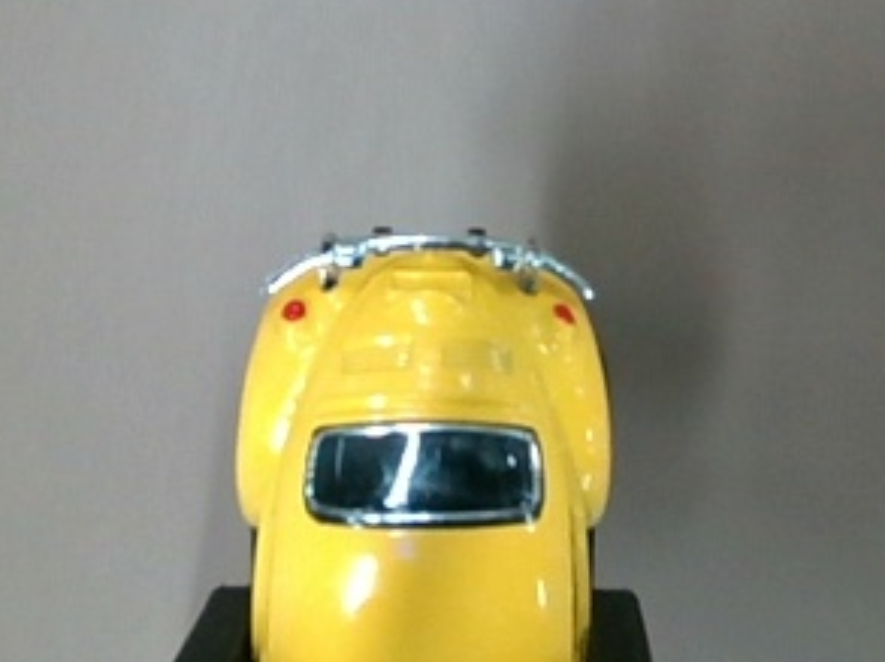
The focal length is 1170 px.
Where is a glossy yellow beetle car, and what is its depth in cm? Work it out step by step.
Pixel: (421, 418)
Edges: (255, 578), (587, 578)
Apparent span = 587 - 255 = 332 px
Actual span ~ 3.8 cm
Depth = focal length * actual span / apparent span = 1170 * 3.8 / 332 = 13.4 cm
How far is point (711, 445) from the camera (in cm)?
33.3
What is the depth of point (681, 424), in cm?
33.3
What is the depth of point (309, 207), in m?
0.324
